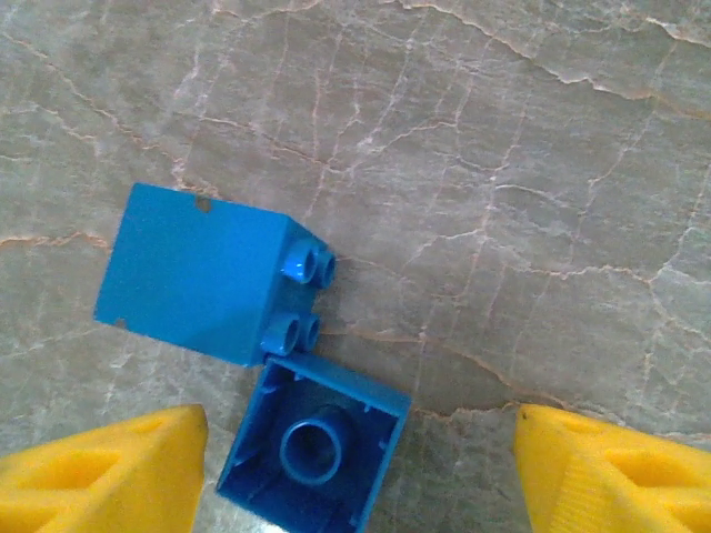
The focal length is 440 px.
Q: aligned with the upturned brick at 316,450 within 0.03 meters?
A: yes
